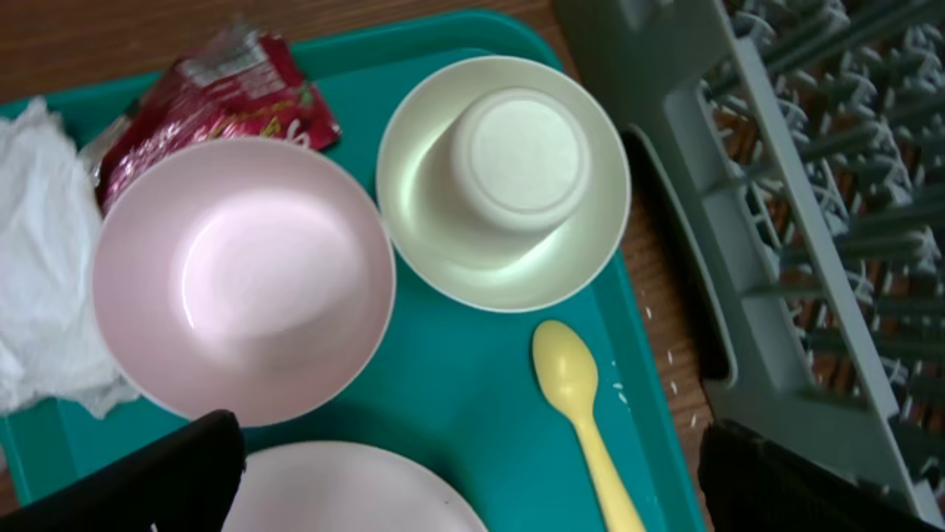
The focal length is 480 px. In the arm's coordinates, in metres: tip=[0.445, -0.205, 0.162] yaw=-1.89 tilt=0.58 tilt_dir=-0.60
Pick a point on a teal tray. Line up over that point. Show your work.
Teal tray: at (445, 404)
Going straight down, the gripper lands at: (417, 360)
Offset right in the image ≈ 0.016 m
Offset up in the image ≈ -0.023 m
Image right, in the arm's axes = (cos(yaw), sin(yaw)) = (cos(-1.89), sin(-1.89)) = (-0.314, -0.949)
Image up, in the arm's axes = (-sin(yaw), cos(yaw)) = (0.949, -0.314)
Move = offset right * image right + offset up * image up = 0.016 * (-0.314, -0.949) + (-0.023) * (0.949, -0.314) = (-0.027, -0.008) m
Goal = tip + move = (0.445, -0.205) + (-0.027, -0.008) = (0.418, -0.213) m
Length of the move = sqrt((-0.027)^2 + (-0.008)^2) = 0.028 m
Lined up before moving (within 0.02 m)? 0.028 >= 0.02, so no
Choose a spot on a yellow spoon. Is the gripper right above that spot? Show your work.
Yellow spoon: at (566, 368)
Going straight down, the gripper lands at: (417, 360)
Offset right in the image ≈ 0.080 m
Offset up in the image ≈ -0.005 m
Image right, in the arm's axes = (cos(yaw), sin(yaw)) = (cos(-1.89), sin(-1.89)) = (-0.314, -0.949)
Image up, in the arm's axes = (-sin(yaw), cos(yaw)) = (0.949, -0.314)
Move = offset right * image right + offset up * image up = 0.080 * (-0.314, -0.949) + (-0.005) * (0.949, -0.314) = (-0.030, -0.074) m
Goal = tip + move = (0.445, -0.205) + (-0.030, -0.074) = (0.415, -0.279) m
Length of the move = sqrt((-0.030)^2 + (-0.074)^2) = 0.080 m
Lined up (within 0.02 m)? 0.080 >= 0.02, so no
